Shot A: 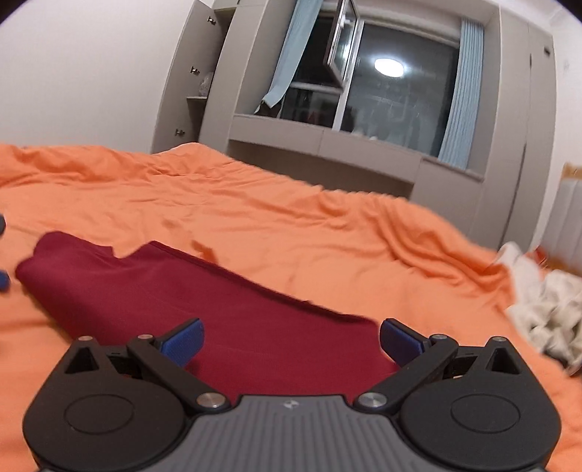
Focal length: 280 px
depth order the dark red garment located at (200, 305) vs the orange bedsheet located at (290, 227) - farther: the orange bedsheet
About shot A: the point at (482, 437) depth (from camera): 33 millimeters
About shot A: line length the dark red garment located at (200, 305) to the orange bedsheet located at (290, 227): 486 millimeters
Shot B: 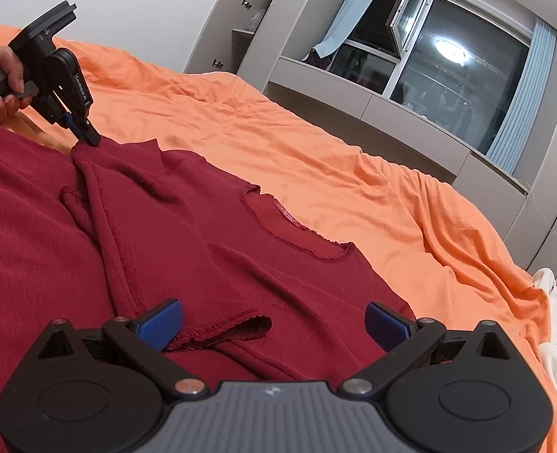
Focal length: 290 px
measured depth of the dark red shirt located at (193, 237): 238 millimeters
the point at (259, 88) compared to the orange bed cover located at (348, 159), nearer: the orange bed cover located at (348, 159)
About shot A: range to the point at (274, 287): 423 millimeters
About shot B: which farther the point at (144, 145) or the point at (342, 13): the point at (342, 13)
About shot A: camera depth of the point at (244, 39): 1751 millimeters
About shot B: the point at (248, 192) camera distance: 402 millimeters
